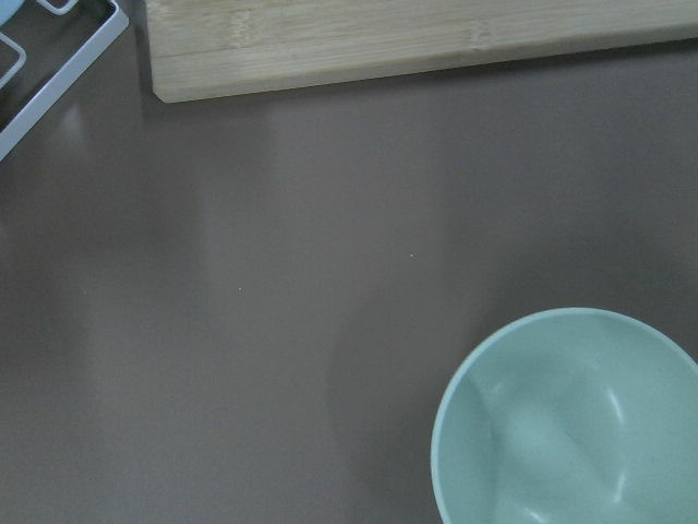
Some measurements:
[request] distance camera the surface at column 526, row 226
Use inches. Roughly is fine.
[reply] 11 in.
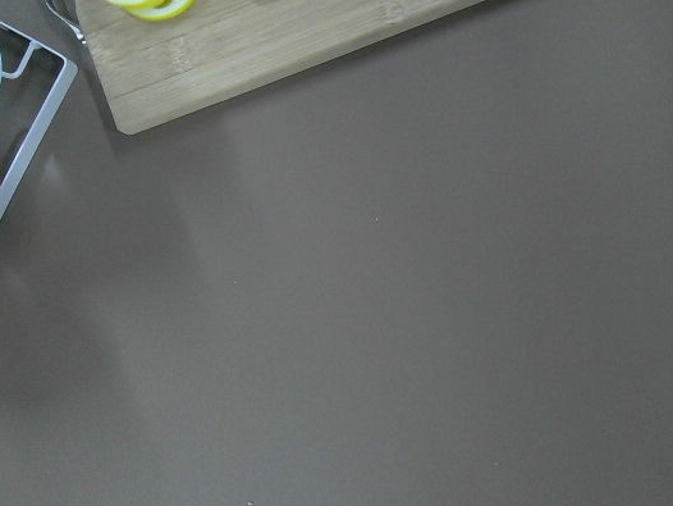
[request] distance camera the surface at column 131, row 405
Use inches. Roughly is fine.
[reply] 15 in.
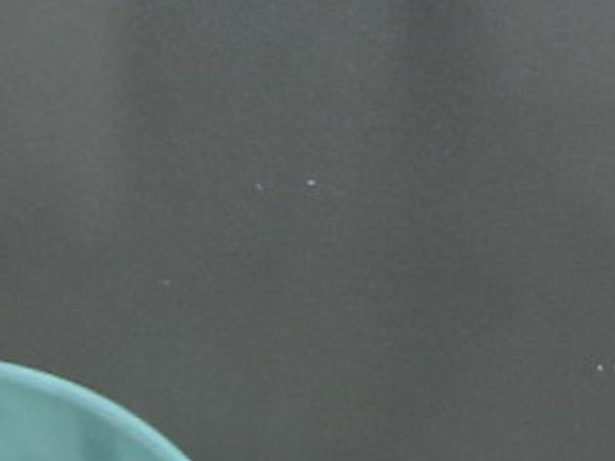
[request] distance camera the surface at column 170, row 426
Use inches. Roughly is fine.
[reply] 9 in.
